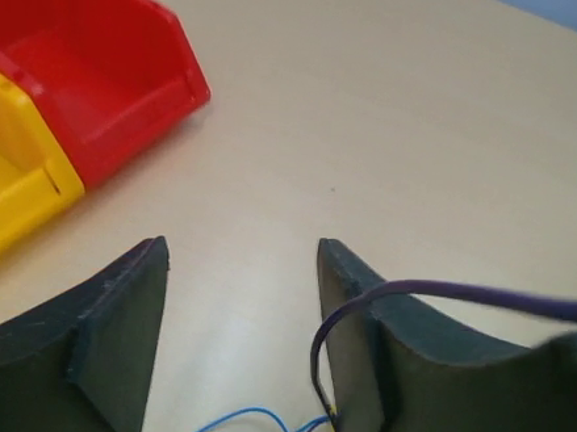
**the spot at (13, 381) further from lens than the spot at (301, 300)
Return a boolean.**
false

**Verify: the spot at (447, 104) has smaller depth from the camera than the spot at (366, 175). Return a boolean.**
false

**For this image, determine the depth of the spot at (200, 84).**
37.6 cm

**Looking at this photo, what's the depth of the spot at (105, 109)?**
38.9 cm

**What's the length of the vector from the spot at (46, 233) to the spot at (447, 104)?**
35.7 cm

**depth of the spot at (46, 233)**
32.7 cm

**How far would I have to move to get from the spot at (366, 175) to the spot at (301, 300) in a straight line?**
12.4 cm

